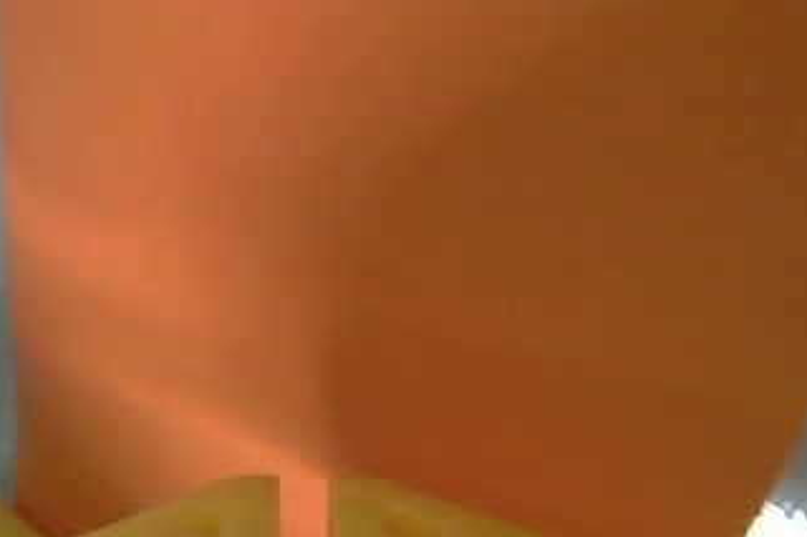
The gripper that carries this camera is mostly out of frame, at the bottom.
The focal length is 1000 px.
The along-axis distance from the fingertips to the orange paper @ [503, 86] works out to 0.025 metres.
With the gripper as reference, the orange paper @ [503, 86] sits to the right.
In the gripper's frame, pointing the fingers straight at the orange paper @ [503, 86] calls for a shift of 0.020 metres right and 0.034 metres up.
